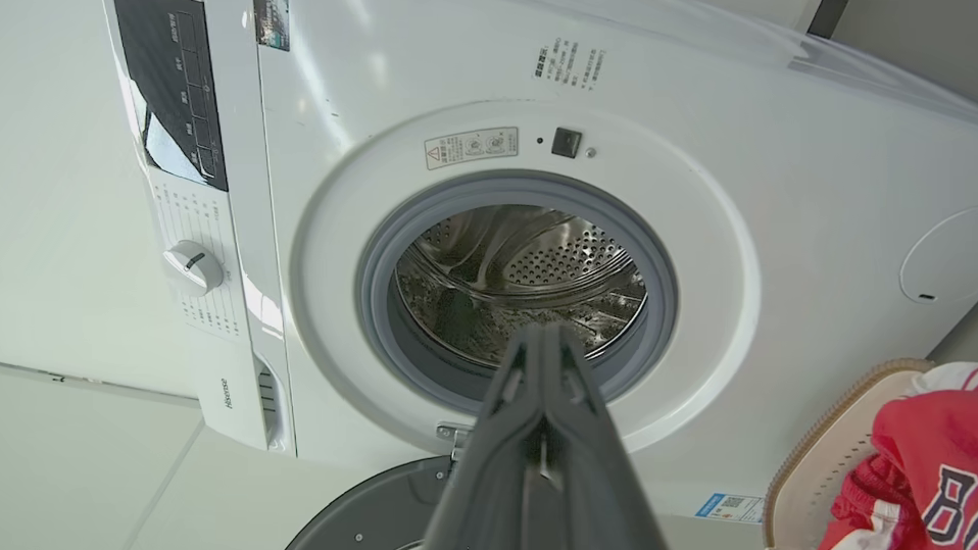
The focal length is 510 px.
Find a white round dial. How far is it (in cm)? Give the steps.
Pixel: (193, 268)
Edge pixels: (175, 245), (210, 290)
Apparent size = √((210 − 175)² + (290 − 245)²) = 57 px
Physical size ≈ 5.2 cm
Distance from the camera = focal length × physical size / apparent size = 510 × 5.2 / 57 = 46.5 cm
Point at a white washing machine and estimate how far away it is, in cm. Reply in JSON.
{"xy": [474, 144], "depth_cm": 42.6}
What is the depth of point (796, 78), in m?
0.372
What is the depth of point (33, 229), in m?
1.057
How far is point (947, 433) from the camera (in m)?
0.336
